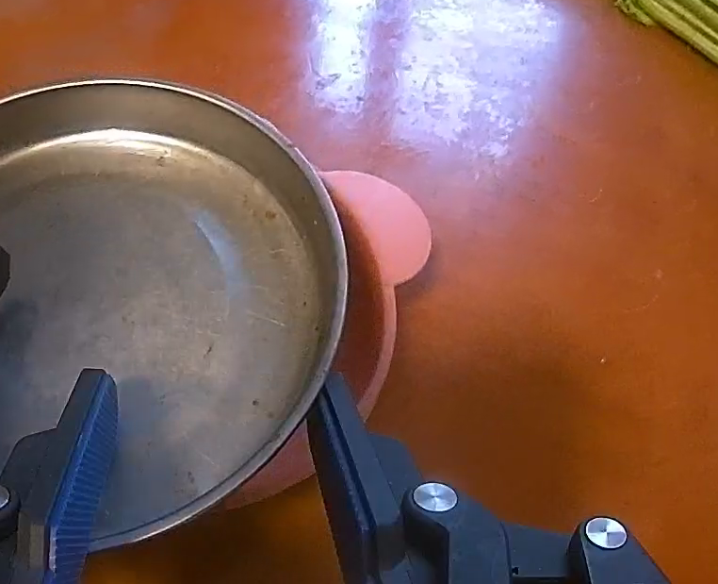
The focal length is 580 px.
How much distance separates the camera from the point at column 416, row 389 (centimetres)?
I'd estimate 19.3 cm.
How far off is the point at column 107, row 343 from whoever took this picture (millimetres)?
135 mm from the camera.
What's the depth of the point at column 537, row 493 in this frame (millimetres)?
It's 179 mm away.
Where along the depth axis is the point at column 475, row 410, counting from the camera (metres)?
The point at column 475, row 410 sits about 0.192 m away.
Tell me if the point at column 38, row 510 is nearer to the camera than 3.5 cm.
Nope
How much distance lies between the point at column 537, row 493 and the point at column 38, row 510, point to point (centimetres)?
Looks like 15.5 cm.
